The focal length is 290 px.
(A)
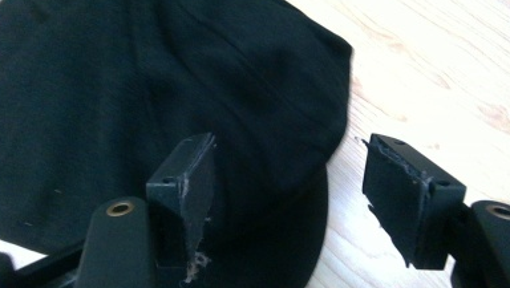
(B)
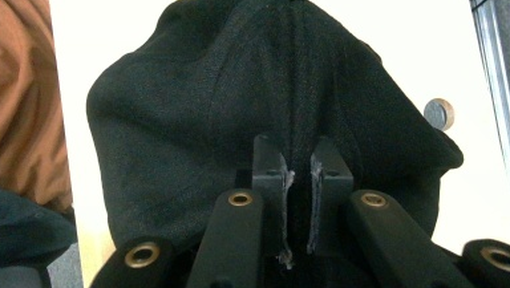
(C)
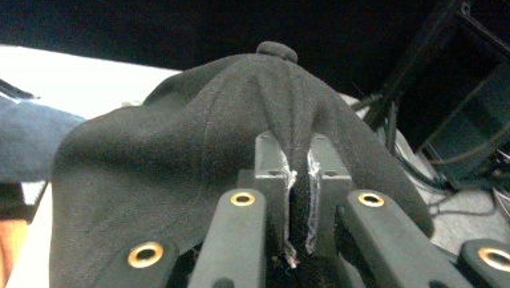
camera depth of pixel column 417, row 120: 146.7 cm
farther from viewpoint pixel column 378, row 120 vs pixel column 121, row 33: pixel column 378, row 120
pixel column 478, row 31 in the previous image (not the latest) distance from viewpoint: 112.6 cm
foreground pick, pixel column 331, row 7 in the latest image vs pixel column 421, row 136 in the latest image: pixel column 331, row 7 in the latest image
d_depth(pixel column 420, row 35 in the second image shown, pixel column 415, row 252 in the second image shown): 37.6 cm
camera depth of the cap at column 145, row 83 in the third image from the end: 20.2 cm
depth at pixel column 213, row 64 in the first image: 20.9 cm
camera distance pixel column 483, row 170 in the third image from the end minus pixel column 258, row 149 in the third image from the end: 3.1 cm
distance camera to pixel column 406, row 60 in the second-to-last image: 42.8 cm
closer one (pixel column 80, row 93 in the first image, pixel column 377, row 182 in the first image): pixel column 377, row 182 in the first image
